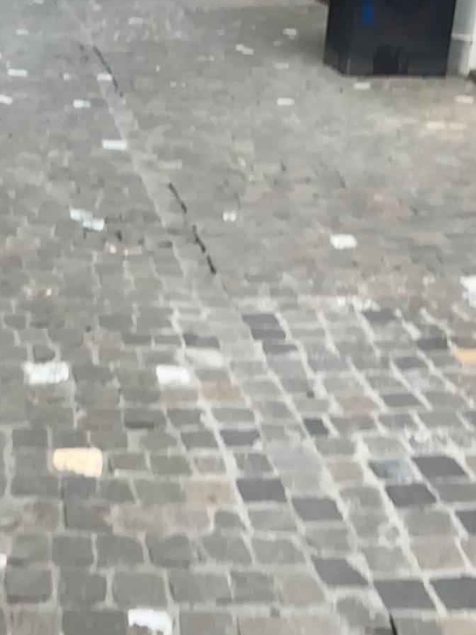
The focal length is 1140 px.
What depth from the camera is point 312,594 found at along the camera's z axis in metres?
2.15

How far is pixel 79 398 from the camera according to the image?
2.76 metres

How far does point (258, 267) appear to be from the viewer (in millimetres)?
3762

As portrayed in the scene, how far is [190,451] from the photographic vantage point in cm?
259

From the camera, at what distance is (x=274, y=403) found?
2.86 metres

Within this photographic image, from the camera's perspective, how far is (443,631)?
6.91ft

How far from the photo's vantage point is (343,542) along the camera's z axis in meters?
2.33

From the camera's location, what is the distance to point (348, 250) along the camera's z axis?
3971 millimetres

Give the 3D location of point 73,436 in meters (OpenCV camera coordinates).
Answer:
(-0.38, 0.27, 2.59)

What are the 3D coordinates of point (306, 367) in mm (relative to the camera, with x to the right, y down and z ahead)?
(181, 133, 3073)

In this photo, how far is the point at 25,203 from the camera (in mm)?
4128
